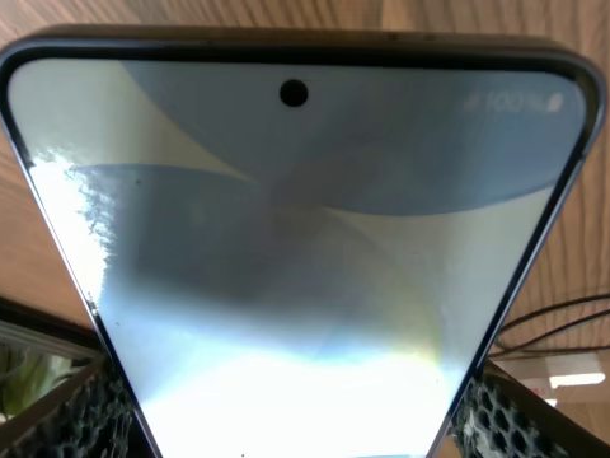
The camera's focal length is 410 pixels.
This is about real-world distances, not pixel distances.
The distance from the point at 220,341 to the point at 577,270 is 11.7 inches.
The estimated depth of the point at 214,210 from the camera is 2.6 inches.
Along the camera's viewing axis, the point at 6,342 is 15.5 inches out.
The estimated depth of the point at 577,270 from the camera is 11.6 inches.
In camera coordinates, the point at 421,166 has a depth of 2.4 inches.
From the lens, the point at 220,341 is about 3.3 inches away.
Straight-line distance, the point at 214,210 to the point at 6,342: 17.4 inches.
